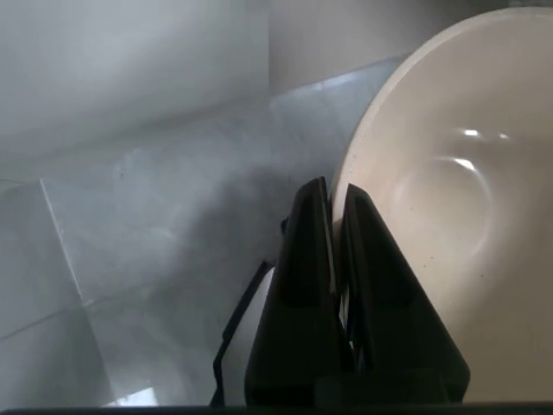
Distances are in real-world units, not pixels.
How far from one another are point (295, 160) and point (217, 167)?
0.480 ft

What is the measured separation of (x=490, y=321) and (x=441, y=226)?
0.152 feet

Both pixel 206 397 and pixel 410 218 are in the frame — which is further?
pixel 206 397

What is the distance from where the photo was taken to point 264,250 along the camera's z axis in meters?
0.723

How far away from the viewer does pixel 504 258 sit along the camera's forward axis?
16.0cm

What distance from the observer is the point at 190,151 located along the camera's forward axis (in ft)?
2.277

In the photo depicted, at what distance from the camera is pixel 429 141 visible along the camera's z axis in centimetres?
15.3

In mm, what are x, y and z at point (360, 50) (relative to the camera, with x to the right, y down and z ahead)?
(139, -262, 618)

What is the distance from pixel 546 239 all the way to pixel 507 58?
82 mm

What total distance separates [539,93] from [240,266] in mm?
629

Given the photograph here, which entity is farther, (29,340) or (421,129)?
(29,340)

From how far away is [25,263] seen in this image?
0.575 meters

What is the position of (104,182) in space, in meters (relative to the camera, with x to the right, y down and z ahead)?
(-0.305, -0.044, 0.686)

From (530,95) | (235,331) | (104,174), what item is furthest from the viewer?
(104,174)

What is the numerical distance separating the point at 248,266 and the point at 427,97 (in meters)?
0.616

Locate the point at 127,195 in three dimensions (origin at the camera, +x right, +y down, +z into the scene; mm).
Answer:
(-267, -21, 692)

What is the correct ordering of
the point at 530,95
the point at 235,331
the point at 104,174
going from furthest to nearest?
the point at 104,174 > the point at 235,331 > the point at 530,95

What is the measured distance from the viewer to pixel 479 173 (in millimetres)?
160

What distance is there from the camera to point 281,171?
71.2 cm

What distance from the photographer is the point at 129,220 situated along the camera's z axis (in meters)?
0.696

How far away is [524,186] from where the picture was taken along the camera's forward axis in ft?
0.513

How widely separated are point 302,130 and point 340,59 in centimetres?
14.9

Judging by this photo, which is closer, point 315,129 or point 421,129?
point 421,129
